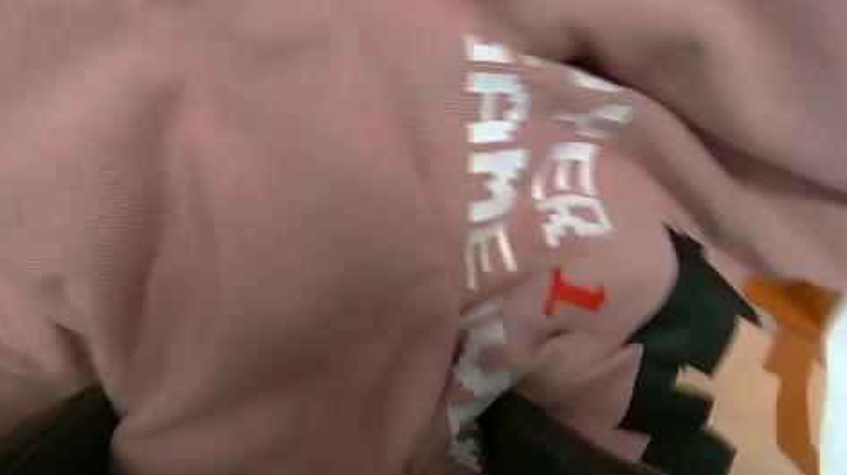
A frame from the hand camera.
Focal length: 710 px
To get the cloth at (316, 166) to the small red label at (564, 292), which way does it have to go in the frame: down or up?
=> Down
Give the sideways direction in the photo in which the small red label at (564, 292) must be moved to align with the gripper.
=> Left
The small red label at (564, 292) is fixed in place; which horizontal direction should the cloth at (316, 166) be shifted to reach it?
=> Right
